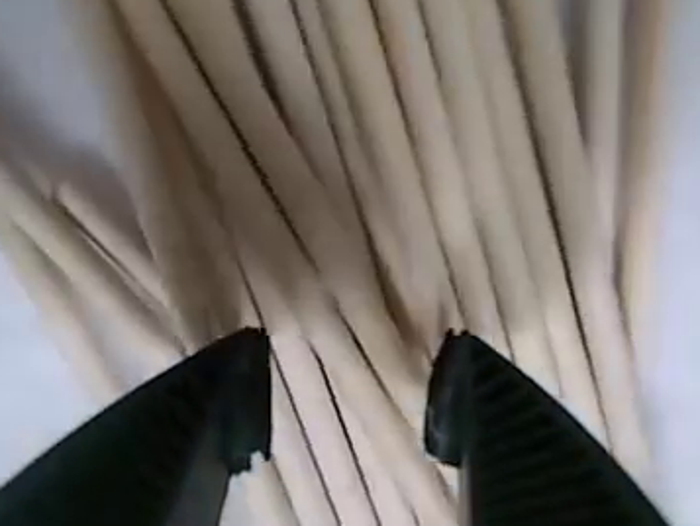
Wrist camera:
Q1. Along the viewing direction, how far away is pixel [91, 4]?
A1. 12.1 cm

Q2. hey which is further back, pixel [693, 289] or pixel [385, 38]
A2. Pixel [693, 289]

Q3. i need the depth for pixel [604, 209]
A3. 14.5 cm

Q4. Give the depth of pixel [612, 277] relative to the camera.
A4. 15.2 cm

